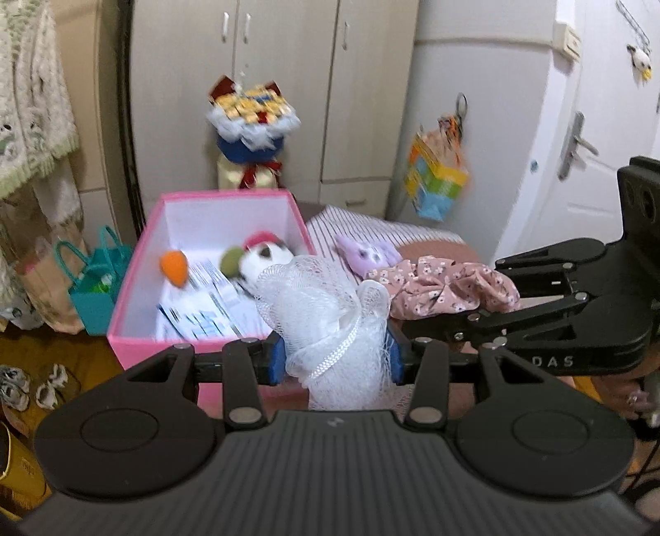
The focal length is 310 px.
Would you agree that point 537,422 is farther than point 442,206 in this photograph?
No

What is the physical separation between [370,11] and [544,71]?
0.67 meters

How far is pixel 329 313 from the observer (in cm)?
12.0

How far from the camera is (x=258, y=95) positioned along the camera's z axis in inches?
30.01

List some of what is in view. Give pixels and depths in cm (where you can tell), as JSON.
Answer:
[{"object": "pink box", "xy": [135, 297], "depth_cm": 27.0}, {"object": "white plush", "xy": [264, 255], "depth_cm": 39.1}, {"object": "bouquet-like gift", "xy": [251, 124], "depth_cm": 73.2}, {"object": "white mesh bath pouf", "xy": [321, 313]}, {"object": "orange soft toy", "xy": [173, 266], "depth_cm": 39.1}, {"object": "wardrobe", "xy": [289, 61], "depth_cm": 89.9}]

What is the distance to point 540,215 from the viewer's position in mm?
799

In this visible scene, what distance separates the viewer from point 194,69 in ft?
2.58

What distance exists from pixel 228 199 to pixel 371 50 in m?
0.92

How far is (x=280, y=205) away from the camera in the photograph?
0.47 meters

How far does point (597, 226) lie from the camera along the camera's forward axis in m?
0.93

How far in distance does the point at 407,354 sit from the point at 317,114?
109.9 centimetres

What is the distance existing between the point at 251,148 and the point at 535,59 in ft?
2.69

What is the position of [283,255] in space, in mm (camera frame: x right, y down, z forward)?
(-66, 2, 405)

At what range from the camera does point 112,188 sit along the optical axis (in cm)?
98.8

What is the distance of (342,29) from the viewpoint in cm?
88.9

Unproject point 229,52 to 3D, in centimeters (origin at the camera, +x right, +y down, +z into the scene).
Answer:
(-33.7, -65.4, 80.2)

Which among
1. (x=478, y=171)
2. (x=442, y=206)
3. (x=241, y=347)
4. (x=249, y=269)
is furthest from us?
(x=442, y=206)

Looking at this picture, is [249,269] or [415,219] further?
[415,219]
